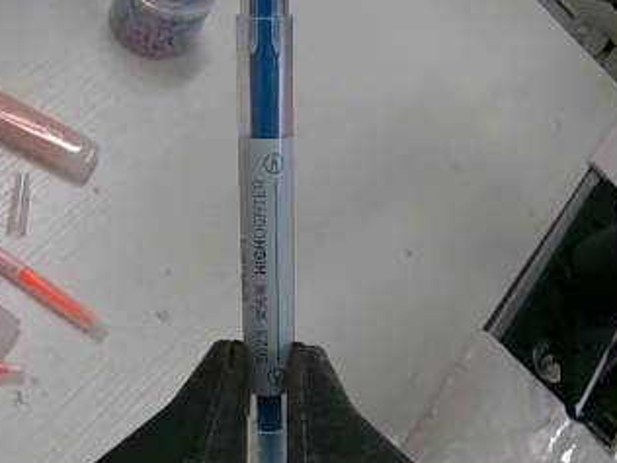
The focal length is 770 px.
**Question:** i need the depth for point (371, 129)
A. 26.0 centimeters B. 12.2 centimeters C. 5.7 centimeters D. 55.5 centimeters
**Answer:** D

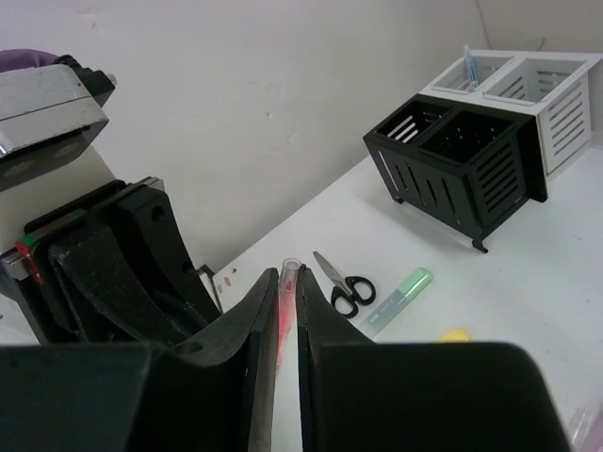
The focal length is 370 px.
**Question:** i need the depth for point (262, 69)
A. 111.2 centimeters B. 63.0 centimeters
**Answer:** B

